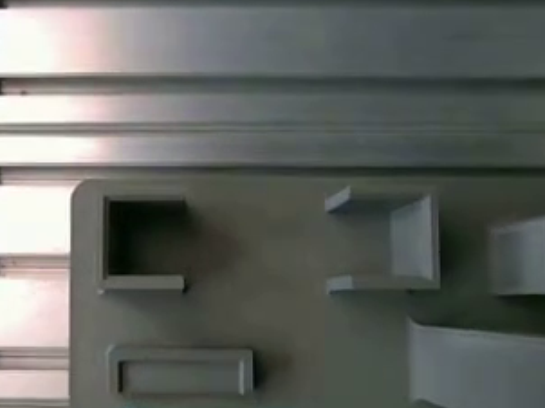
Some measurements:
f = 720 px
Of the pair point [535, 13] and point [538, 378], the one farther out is point [535, 13].
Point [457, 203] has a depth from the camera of 12.6 inches.
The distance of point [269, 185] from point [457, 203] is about 3.1 inches.
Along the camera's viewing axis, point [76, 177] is 12.0 inches out.
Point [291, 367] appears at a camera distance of 11.8 inches.
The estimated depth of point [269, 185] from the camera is 12.2 inches.
